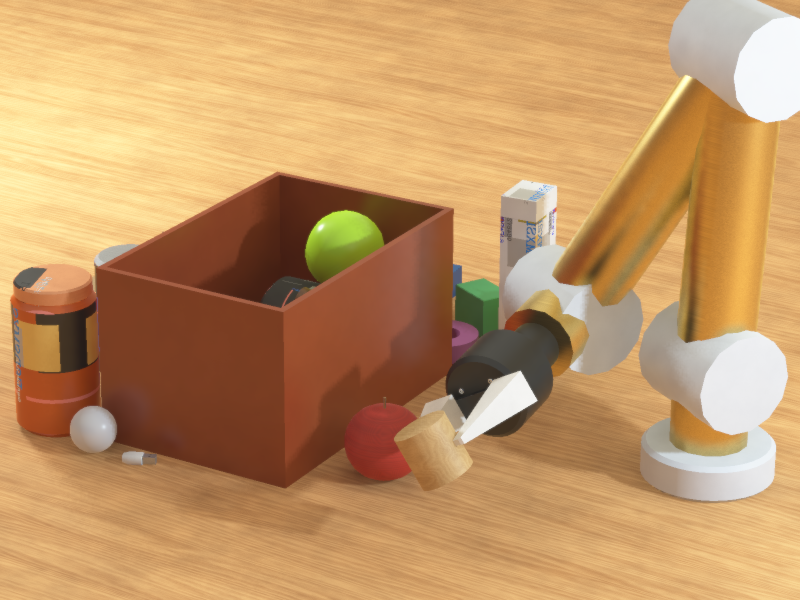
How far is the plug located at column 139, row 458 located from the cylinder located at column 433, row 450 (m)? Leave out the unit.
0.32

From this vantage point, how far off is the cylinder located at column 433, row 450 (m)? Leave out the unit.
2.28

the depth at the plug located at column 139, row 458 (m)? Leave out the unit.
2.47

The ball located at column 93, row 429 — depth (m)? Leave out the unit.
2.47

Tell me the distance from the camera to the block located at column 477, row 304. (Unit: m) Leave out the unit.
2.74

